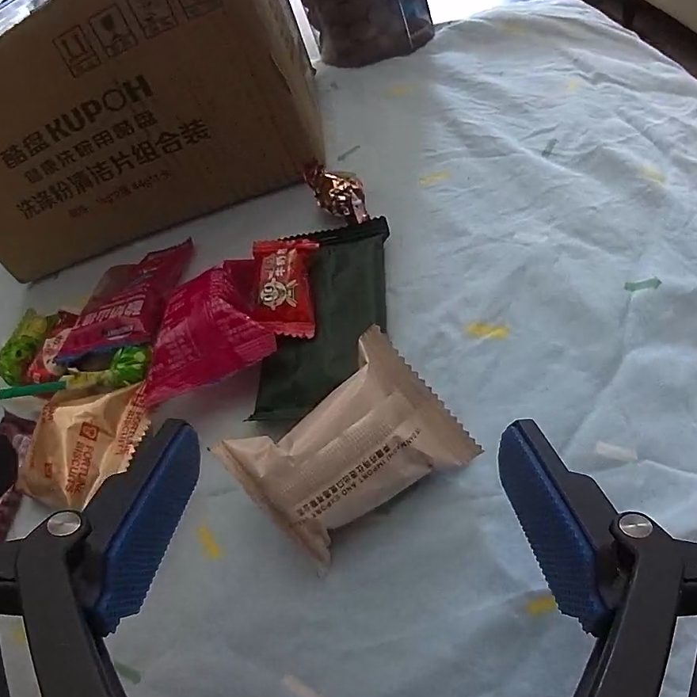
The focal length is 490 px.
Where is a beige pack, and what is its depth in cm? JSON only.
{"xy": [351, 458], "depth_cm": 12.8}
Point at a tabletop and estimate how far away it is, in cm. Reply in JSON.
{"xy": [620, 237], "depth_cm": 17.6}
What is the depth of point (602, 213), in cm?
18.7
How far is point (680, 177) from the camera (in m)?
0.185
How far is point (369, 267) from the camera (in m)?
0.194
